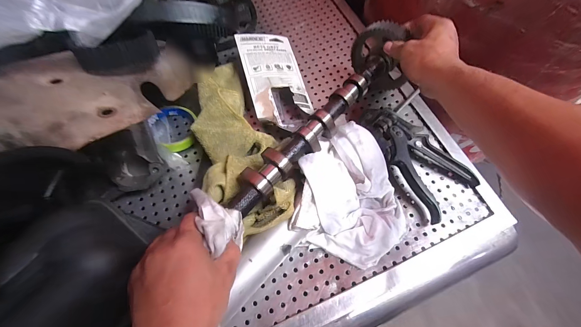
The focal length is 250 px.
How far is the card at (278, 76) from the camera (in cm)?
46.1
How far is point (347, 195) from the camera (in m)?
0.318
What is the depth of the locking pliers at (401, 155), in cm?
41.2
